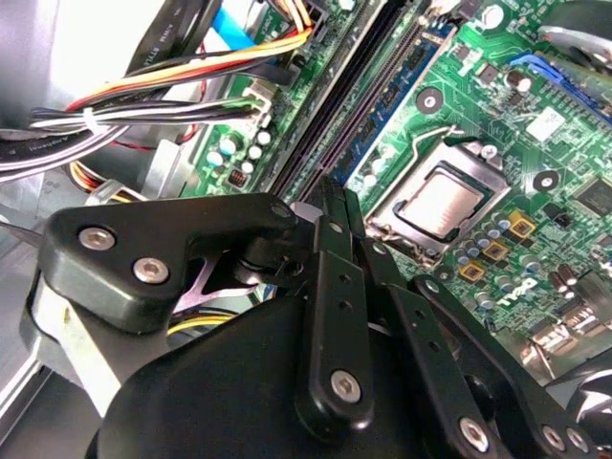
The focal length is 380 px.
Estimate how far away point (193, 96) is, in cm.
18.8
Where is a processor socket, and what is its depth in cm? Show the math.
Position in the image: (436, 201)
Edge pixels: (394, 244), (480, 158)
Size in pixels = sqrt((480 - 394)^2 + (244 - 158)^2) = 122 px
Real size ≈ 6.3 cm
Depth = focal length * real size / size in pixels = 380 * 6.3 / 122 = 19.6 cm
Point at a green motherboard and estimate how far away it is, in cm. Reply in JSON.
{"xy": [528, 267], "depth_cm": 21.0}
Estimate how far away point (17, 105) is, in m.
0.20
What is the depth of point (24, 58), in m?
0.19
